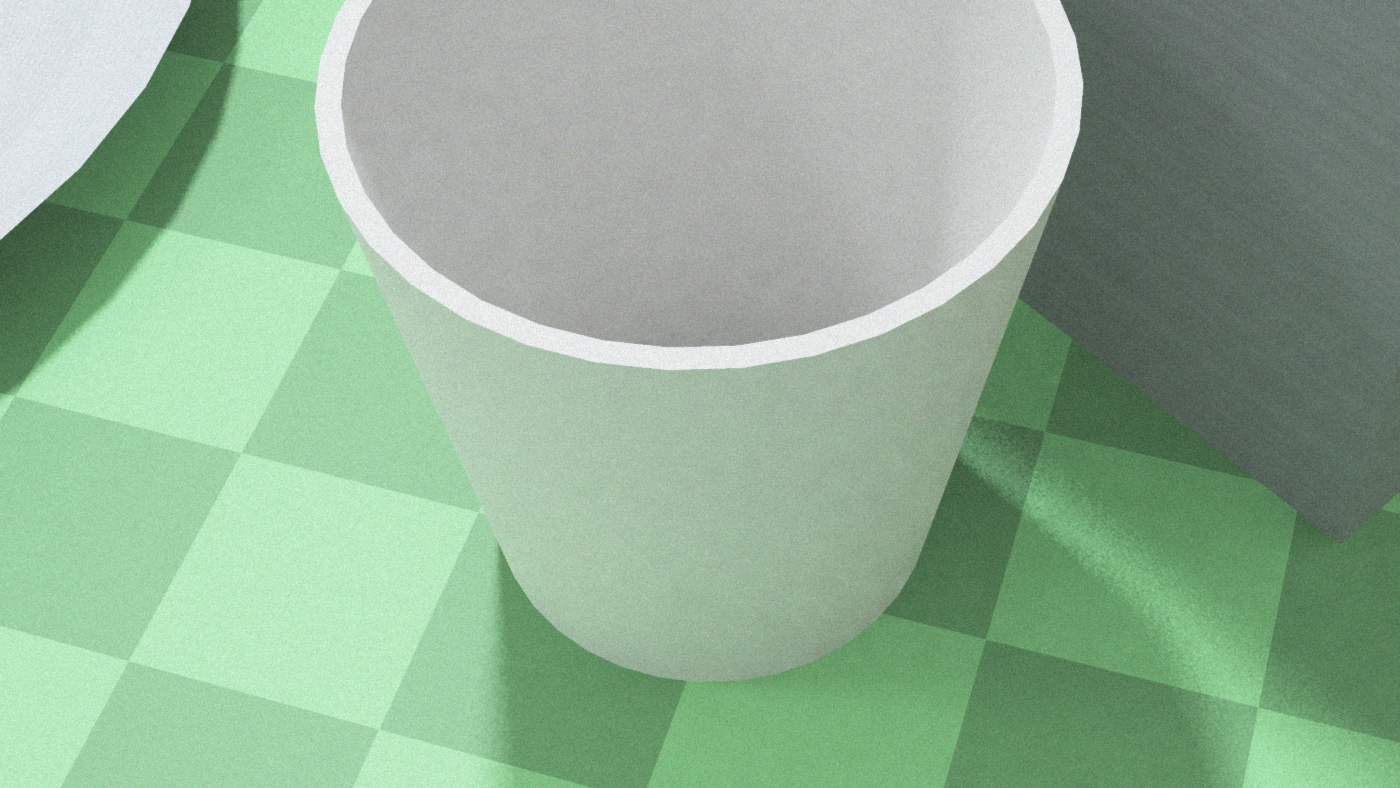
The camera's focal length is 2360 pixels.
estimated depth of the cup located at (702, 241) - 0.341 m.
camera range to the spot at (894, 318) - 0.249 m.
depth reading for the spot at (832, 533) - 0.287 m.
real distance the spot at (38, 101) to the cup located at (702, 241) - 0.112 m.
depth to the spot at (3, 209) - 0.351 m.
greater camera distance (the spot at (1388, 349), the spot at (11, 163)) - The spot at (11, 163).
